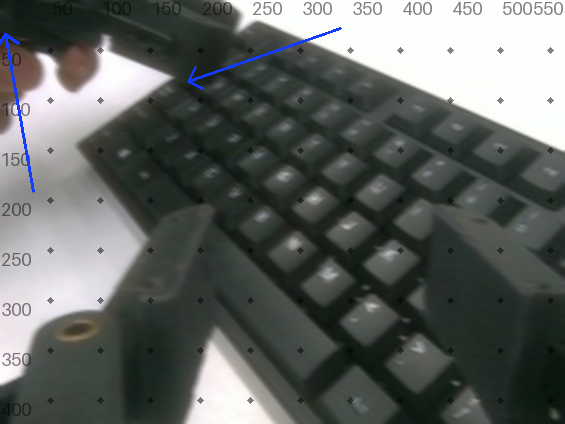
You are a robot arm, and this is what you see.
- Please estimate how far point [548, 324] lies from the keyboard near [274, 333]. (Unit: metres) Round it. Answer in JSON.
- {"result_m": 0.10}
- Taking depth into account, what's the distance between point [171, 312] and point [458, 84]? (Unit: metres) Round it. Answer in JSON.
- {"result_m": 0.21}
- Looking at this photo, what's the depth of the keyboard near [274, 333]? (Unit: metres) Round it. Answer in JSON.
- {"result_m": 0.15}
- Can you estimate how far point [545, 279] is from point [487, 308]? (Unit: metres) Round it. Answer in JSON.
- {"result_m": 0.01}
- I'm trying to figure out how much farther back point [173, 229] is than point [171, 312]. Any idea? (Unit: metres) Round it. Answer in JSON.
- {"result_m": 0.02}
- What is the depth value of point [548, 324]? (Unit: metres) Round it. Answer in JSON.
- {"result_m": 0.07}
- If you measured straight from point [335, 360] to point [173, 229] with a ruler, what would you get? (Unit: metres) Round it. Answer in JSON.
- {"result_m": 0.08}
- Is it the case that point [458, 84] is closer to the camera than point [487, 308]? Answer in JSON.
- {"result": false}
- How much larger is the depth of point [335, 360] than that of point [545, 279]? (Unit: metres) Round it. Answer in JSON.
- {"result_m": 0.07}
